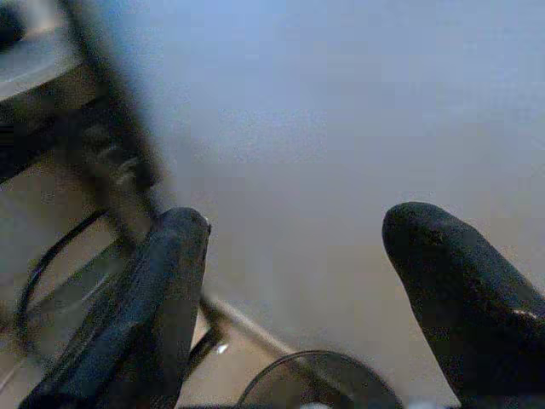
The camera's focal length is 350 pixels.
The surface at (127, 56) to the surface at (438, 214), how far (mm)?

403

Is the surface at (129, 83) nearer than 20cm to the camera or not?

No

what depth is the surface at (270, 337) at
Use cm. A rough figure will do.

76

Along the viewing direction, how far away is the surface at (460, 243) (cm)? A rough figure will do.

7

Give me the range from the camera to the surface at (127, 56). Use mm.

390

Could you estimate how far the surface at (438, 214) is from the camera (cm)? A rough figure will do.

9

